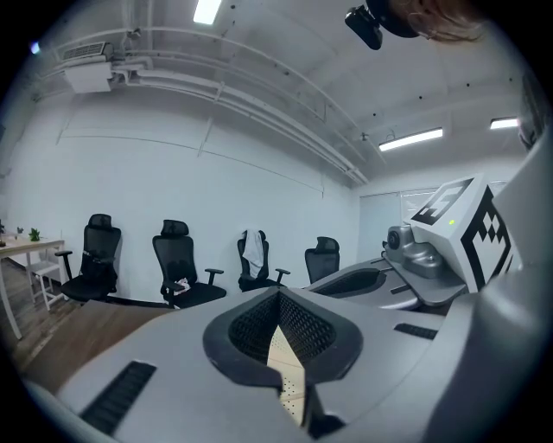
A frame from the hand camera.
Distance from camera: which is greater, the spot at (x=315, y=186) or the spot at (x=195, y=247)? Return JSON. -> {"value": "spot at (x=315, y=186)"}
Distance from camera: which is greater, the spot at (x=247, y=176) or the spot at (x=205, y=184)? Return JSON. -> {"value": "spot at (x=247, y=176)"}
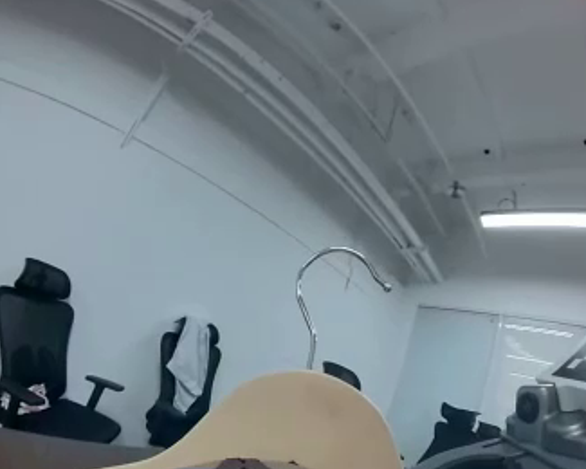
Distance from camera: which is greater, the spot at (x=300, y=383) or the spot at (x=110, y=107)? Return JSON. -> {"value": "spot at (x=110, y=107)"}
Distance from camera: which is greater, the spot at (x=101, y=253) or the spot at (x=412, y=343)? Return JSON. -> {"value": "spot at (x=412, y=343)"}
